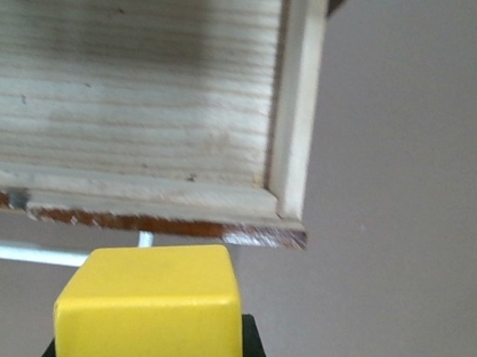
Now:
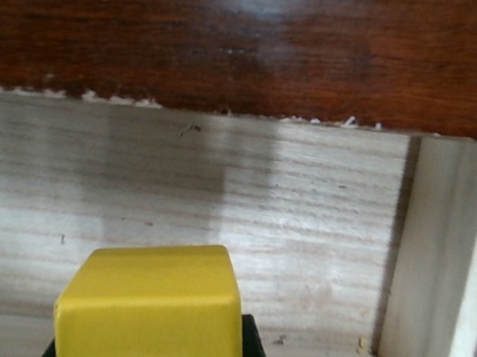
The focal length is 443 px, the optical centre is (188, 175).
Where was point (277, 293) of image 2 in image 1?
[187, 139]
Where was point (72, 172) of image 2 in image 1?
[30, 47]
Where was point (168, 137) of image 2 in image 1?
[100, 19]
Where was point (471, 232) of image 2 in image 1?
[299, 51]
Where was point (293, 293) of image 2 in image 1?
[199, 138]
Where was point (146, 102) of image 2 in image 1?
out of view
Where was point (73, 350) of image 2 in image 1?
moved
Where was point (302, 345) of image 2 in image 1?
[208, 180]
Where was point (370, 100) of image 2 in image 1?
out of view
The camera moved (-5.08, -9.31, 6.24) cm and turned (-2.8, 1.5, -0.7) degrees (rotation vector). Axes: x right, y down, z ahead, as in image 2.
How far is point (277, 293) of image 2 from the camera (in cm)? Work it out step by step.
In image 1: (187, 139)
Lens distortion: small
Corrected for the turn = (187, 139) rotated by (2.8, -1.5, 0.7) degrees = (176, 117)
Shift in y = 117 - 293 = -176 px
Pixels from centre = 117 - 175 = -58 px
Depth = (focal length * move down - pixels from centre * move ahead) / shift = (443 * (-9.31) - (-58) * 6.24) / (-176) = (-4124.33 - (-361.92)) / (-176) = -3762.41 / (-176) = 21.4 cm
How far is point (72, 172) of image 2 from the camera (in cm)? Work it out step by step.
In image 1: (30, 47)
Lens distortion: small
Corrected for the turn = (30, 47) rotated by (2.8, -1.5, 0.7) degrees = (16, 20)
Shift in y = 20 - 172 = -152 px
Pixels from centre = 20 - 175 = -155 px
Depth = (focal length * move down - pixels from centre * move ahead) / shift = (443 * (-9.31) - (-155) * 6.24) / (-152) = (-4124.33 - (-967.2)) / (-152) = -3157.13 / (-152) = 20.8 cm
